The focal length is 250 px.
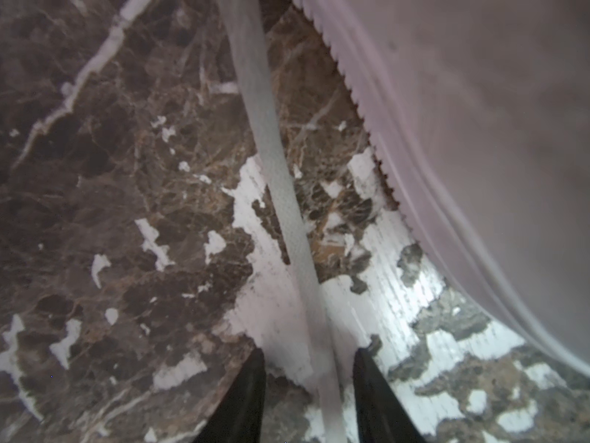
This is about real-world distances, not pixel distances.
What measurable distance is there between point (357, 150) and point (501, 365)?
9.4 cm

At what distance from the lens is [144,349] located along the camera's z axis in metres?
0.104

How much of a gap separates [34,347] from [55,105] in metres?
0.093

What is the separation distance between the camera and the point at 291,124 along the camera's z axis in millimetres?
88

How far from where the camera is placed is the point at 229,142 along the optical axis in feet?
0.299

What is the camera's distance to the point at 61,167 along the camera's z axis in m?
0.099

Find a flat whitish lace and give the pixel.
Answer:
(287, 215)

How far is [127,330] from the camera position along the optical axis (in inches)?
4.10

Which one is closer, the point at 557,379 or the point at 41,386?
the point at 557,379

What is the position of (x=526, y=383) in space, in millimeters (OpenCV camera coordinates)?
(89, 58, 91)

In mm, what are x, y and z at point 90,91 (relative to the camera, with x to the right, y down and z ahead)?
(-74, -44, 94)

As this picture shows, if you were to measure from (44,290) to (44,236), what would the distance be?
2.1cm

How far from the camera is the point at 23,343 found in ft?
0.359

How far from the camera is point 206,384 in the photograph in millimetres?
103

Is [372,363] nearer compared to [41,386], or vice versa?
[372,363]

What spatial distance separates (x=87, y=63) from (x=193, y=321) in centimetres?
9.7

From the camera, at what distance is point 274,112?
0.088 metres
